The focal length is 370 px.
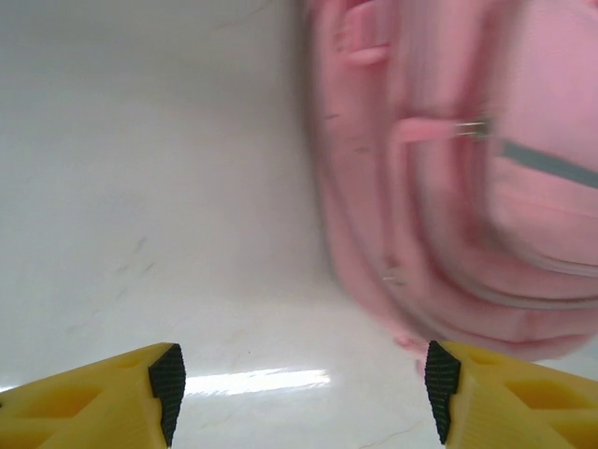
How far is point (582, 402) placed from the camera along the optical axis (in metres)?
0.062

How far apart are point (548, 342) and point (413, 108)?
0.202 metres

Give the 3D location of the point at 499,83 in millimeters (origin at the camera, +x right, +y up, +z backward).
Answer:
(99, 69, -180)

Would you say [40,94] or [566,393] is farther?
[40,94]

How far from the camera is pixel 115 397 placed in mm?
65

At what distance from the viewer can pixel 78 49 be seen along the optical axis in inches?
8.01

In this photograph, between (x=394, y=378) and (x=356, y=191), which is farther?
(x=394, y=378)

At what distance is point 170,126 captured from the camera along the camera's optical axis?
0.227 m

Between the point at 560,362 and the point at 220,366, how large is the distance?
414 mm

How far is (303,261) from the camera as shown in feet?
0.896

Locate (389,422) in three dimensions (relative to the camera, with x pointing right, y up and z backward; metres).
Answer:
(0.079, -0.174, -0.320)

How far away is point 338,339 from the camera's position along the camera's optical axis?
291 millimetres

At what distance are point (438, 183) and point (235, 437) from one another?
0.219 metres

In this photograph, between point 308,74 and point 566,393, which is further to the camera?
point 308,74

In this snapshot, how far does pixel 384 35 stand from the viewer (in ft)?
0.634

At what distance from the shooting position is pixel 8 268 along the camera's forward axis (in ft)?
0.643

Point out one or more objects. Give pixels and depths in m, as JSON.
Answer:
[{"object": "bag", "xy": [467, 187], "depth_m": 0.191}]

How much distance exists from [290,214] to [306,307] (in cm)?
7.1
